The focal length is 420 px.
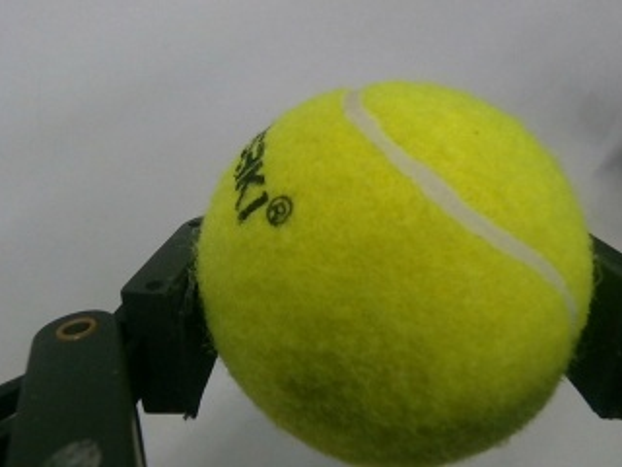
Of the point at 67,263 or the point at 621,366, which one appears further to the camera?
the point at 67,263

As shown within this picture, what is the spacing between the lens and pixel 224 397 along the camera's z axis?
0.591 feet

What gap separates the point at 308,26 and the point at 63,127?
15.9 centimetres

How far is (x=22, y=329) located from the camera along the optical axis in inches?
6.97

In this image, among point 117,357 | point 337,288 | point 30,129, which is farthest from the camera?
point 30,129

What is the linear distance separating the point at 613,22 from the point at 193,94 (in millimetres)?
359

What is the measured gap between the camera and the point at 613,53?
33.3cm

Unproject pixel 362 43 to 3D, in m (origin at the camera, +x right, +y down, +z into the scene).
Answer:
(0.035, -0.126, 0.279)

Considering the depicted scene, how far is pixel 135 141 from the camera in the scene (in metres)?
0.220

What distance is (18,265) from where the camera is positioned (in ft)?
0.612

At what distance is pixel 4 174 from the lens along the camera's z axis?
20.1 cm

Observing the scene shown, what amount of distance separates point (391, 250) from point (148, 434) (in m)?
0.168

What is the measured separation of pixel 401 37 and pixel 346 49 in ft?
0.147

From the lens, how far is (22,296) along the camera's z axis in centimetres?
18.2

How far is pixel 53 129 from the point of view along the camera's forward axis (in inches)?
8.42

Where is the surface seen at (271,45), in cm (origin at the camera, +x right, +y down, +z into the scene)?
(-2.4, -11.6, 26.3)

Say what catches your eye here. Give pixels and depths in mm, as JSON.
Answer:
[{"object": "ball", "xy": [395, 271], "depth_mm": 41}]

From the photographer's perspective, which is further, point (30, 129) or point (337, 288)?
point (30, 129)
